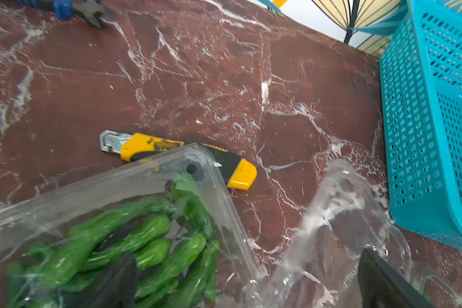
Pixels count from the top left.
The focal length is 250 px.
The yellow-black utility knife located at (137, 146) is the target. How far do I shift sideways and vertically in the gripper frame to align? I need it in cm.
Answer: left 10.6, then down 4.3
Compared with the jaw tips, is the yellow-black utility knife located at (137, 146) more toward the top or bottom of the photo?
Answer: top
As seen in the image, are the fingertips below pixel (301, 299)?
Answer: no
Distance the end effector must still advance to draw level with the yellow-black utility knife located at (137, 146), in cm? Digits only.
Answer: 14.2
